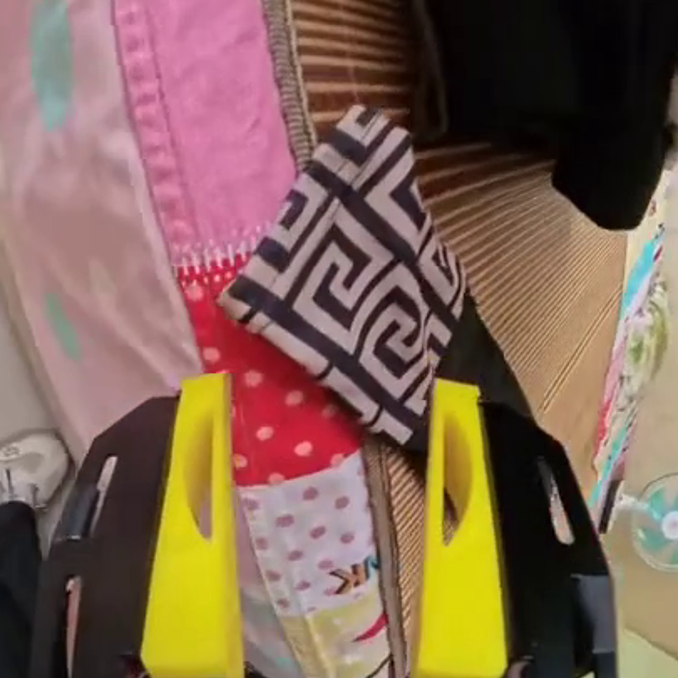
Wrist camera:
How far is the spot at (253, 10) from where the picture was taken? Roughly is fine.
19 cm

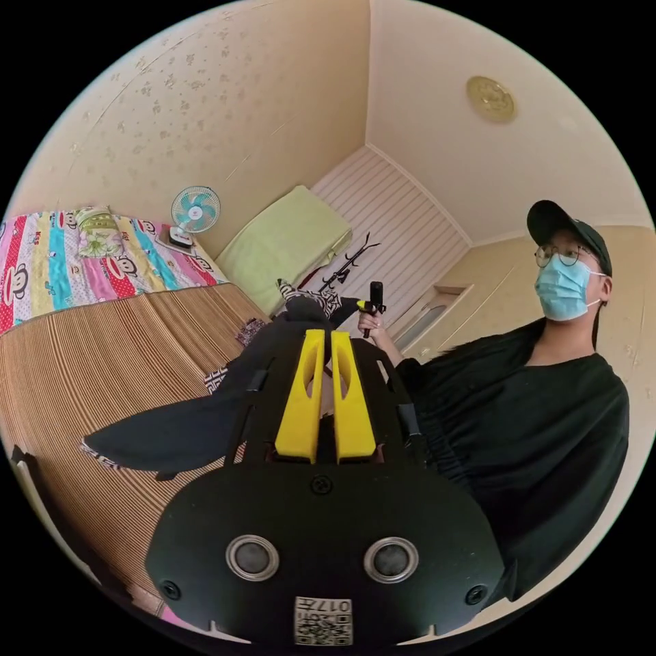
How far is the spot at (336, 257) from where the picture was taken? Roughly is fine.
242 cm

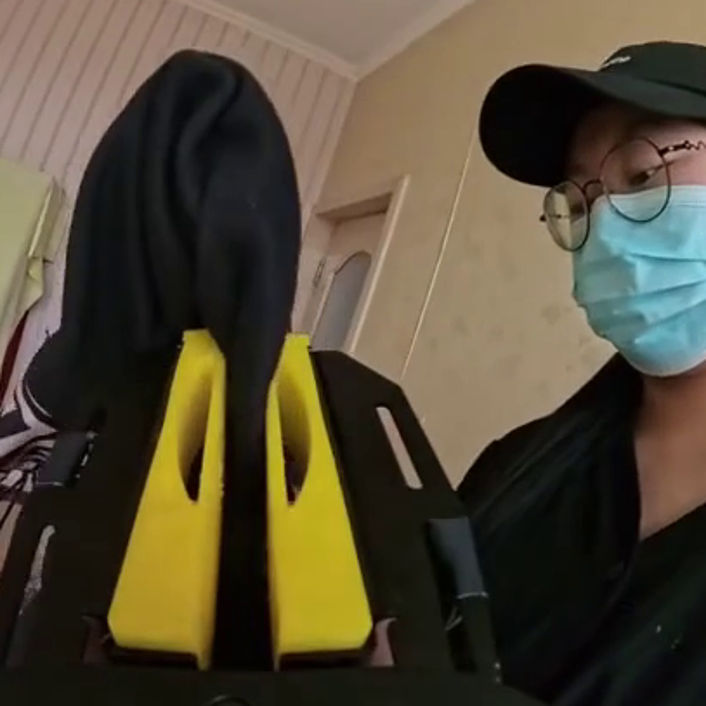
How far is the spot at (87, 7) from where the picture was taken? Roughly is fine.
196 cm

